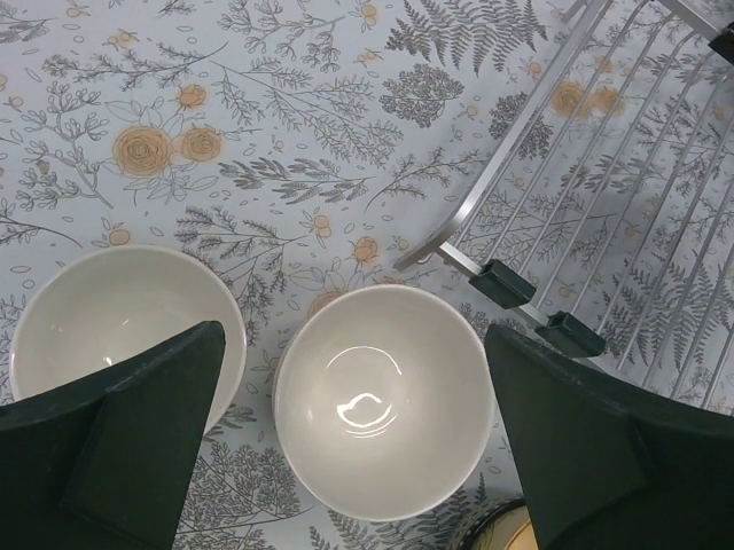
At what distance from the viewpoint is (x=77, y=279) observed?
241 millimetres

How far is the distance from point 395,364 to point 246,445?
0.111 m

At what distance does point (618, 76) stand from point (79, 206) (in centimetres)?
46.8

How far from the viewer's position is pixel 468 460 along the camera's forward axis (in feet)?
0.769

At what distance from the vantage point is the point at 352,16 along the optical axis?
14.69 inches

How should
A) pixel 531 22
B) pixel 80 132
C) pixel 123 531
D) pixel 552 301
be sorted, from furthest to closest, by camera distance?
pixel 531 22
pixel 552 301
pixel 80 132
pixel 123 531

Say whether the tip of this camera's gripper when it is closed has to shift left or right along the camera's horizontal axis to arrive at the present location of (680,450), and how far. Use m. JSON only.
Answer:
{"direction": "right", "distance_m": 0.046}

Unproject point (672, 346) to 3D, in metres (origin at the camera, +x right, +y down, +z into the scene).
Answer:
(0.260, 0.056, 0.368)

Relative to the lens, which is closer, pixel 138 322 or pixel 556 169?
pixel 138 322

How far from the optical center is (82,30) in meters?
0.328

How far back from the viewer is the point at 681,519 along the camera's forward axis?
0.207ft

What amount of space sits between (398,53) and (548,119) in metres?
0.142

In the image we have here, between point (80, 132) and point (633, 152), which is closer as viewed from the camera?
point (80, 132)

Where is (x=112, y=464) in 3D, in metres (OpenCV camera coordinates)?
(-0.046, 0.035, 0.084)

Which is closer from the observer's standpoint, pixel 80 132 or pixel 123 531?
pixel 123 531

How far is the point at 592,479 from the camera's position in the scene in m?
0.083

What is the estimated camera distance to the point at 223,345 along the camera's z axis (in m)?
0.152

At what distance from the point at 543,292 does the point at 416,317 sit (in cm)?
15.2

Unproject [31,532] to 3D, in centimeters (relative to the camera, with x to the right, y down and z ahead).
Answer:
(-4.9, 3.8, 6.7)

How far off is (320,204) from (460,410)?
0.176 meters

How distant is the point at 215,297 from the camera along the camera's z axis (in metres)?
0.257

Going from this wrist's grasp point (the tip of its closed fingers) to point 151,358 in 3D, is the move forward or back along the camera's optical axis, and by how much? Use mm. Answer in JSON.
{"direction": "back", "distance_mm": 42}

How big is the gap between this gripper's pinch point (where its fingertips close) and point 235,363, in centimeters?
12.4

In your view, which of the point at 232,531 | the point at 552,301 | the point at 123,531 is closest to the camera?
the point at 123,531

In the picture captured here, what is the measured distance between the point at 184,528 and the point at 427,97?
0.359m

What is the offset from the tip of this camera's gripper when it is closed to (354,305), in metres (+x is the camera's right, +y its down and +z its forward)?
(0.000, -0.004, 0.088)

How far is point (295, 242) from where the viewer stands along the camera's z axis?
1.068 feet
